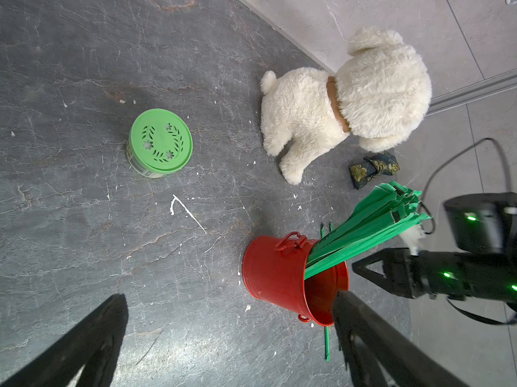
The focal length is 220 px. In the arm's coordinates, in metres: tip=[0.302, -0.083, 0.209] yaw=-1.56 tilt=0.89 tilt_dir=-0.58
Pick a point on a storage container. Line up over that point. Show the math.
Storage container: pixel (274, 271)
Going straight down, the gripper lands at: (138, 266)
Gap right in the picture ≈ 0.150 m
Gap up in the picture ≈ -0.010 m
Picture right, in the arm's axes = (cos(yaw), sin(yaw)) = (cos(-1.56), sin(-1.56)) = (0.011, -1.000)
Picture up, in the arm's axes = (-sin(yaw), cos(yaw)) = (1.000, 0.011)
Move = gap right × picture right + gap up × picture up = 0.150 × (0.011, -1.000) + (-0.010) × (1.000, 0.011) = (-0.008, -0.150) m
New position = tip + move = (0.302, -0.083) + (-0.008, -0.150) = (0.294, -0.233) m
Distance to move = √((-0.008)² + (-0.150)²) = 0.150 m
Already lined up (within 0.02 m)? 0.150 ≥ 0.02, so no
